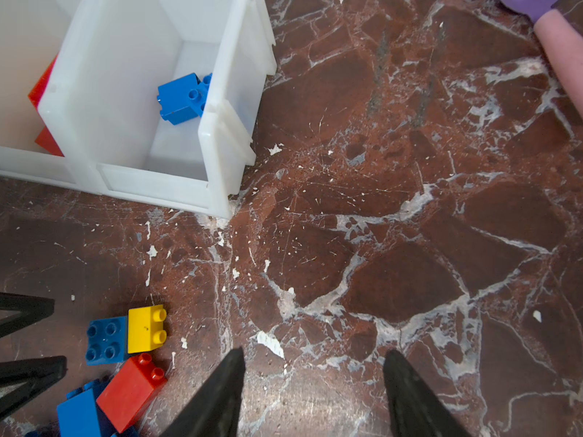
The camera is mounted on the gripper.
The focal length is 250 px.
distance from camera to the yellow lego located at (146, 333)? Roughly is fine. 197 millimeters.
Find the distance between the blue lego located at (107, 331) and the camera. Roughly is fine. 195 millimeters.
Does the blue lego located at (107, 331) measure wider than 70 millimeters across? Answer yes or no. No.
